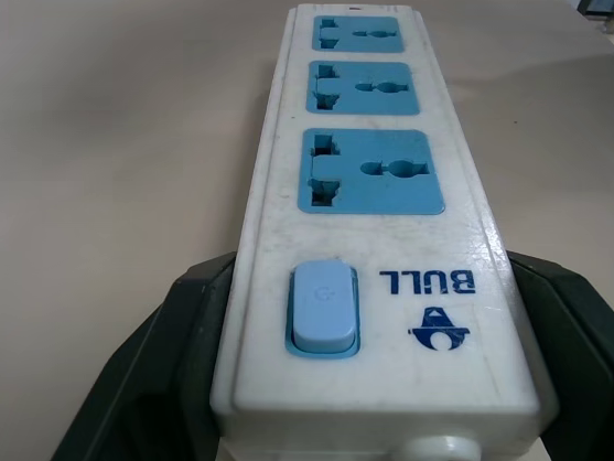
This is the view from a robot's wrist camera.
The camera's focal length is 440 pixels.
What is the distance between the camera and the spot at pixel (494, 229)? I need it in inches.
Roughly 3.5 inches.
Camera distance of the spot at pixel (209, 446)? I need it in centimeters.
Roughly 6.9 centimeters.
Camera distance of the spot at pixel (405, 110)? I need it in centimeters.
Roughly 12.3 centimeters.
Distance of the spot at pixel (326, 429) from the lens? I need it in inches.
Roughly 2.7 inches.
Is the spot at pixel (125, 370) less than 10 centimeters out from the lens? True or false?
True.
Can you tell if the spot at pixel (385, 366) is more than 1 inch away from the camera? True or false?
True.
